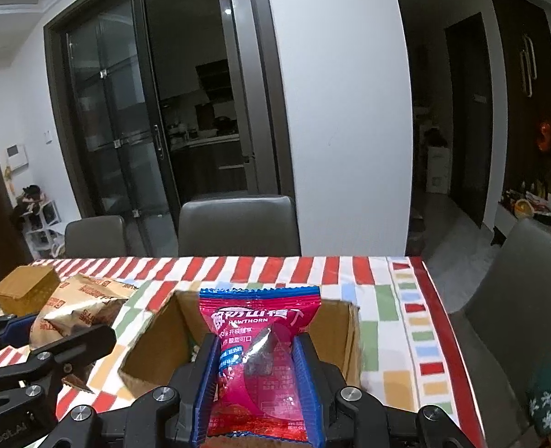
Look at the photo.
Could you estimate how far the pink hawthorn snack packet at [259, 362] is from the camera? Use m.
About 0.10 metres

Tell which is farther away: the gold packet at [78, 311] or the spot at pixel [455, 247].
The spot at pixel [455, 247]

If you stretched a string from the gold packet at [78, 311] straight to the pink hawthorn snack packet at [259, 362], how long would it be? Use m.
About 0.10 metres

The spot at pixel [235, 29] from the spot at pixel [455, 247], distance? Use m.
About 2.22 metres

